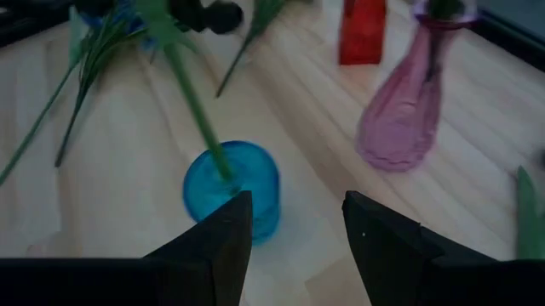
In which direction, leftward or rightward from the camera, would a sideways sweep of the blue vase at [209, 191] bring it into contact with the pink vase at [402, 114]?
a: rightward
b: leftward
a
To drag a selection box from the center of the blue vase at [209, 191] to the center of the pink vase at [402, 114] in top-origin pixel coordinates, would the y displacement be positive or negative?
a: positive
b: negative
b
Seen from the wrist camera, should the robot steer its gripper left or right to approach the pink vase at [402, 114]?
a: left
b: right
b
